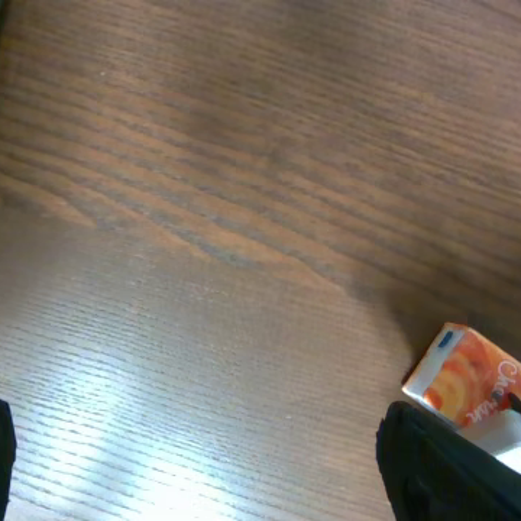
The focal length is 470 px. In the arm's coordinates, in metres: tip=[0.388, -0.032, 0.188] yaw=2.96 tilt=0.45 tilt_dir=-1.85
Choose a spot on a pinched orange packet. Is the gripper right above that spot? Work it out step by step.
Pinched orange packet: pixel (465, 378)
Where the gripper would land: (176, 313)
Error right in the picture ~ 0.167 m
Error up in the picture ~ -0.032 m
Picture right, in the arm's axes = (cos(yaw), sin(yaw)) = (cos(2.96), sin(2.96)) = (-0.984, 0.181)
Picture up, in the arm's axes = (-sin(yaw), cos(yaw)) = (-0.181, -0.984)
Move = error right * picture right + error up * picture up = 0.167 * (-0.984, 0.181) + (-0.032) * (-0.181, -0.984) = (-0.159, 0.062) m
New position = tip + move = (0.388, -0.032) + (-0.159, 0.062) = (0.229, 0.030) m
Length of the move = sqrt((-0.159)**2 + 0.062**2) = 0.171 m
Lined up (within 0.02 m)? 0.171 >= 0.02, so no
